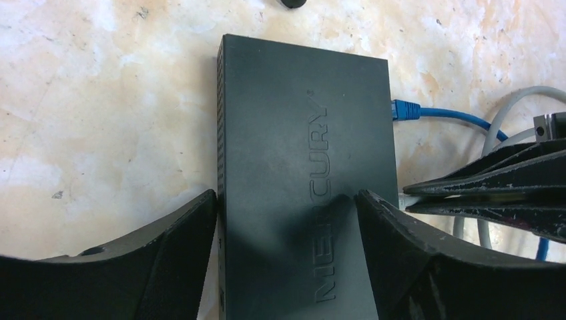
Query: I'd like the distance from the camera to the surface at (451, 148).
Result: 22.7 cm.
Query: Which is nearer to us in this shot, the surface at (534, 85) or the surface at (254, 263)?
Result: The surface at (254, 263).
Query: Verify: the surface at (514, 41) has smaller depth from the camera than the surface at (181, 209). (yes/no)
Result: No.
